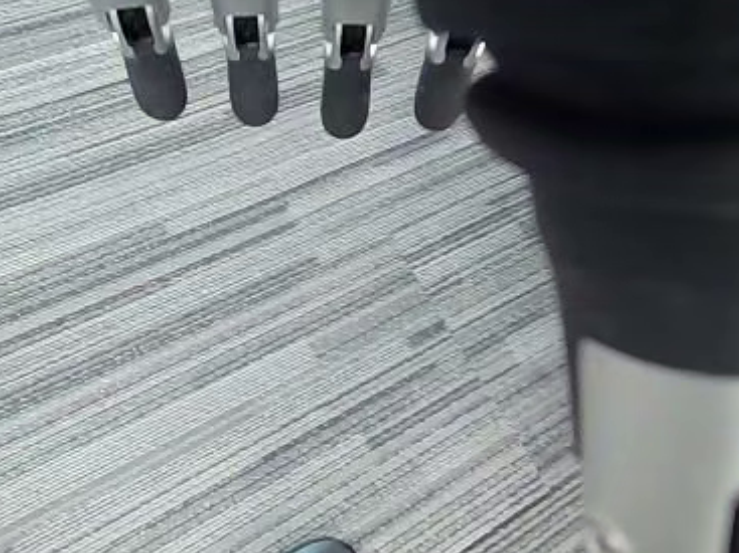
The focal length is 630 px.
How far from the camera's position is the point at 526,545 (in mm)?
633

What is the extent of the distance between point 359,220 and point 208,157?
174mm

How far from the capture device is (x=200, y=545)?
54.2 centimetres

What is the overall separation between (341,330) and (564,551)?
0.962ft

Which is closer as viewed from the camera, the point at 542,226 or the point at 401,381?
the point at 542,226

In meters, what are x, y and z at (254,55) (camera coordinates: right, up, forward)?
(-0.033, 0.063, 0.175)

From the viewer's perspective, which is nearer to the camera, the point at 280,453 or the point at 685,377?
the point at 685,377

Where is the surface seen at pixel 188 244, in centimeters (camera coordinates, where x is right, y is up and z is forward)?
(-18.1, 3.2, 60.7)

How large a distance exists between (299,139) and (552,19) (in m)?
0.65

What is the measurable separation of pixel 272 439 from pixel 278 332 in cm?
10.0

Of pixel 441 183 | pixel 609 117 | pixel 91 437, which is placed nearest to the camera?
pixel 609 117

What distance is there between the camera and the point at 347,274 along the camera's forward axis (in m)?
0.65

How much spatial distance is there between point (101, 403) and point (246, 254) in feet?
0.65

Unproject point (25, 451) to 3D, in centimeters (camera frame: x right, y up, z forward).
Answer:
(-29.9, -15.3, 51.6)

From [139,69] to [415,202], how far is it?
562mm

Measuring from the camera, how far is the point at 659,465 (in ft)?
0.25

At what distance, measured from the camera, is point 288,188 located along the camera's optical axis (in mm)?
661

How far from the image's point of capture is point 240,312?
0.60 metres

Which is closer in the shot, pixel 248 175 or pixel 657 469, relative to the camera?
pixel 657 469

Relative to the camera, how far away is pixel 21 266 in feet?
1.82

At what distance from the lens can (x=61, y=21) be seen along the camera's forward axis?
640mm

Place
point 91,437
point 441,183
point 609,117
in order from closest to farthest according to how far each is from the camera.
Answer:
1. point 609,117
2. point 91,437
3. point 441,183

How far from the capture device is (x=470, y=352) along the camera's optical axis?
2.174 feet
